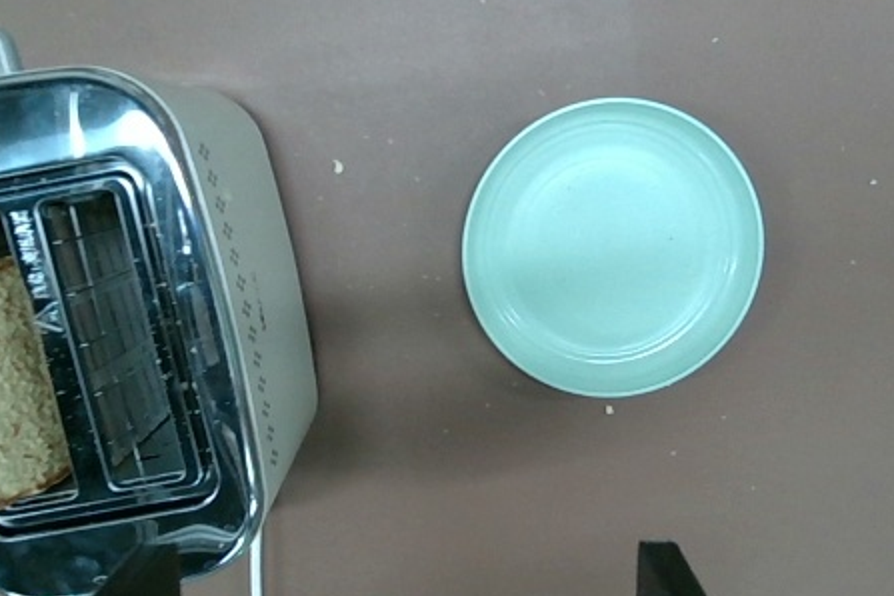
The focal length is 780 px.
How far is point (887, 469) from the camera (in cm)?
56.6
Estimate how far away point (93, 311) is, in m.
0.365
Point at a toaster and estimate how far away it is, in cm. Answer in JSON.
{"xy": [127, 195], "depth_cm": 34.1}
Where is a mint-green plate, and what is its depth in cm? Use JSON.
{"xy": [611, 235], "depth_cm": 52.6}
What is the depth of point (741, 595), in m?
0.579
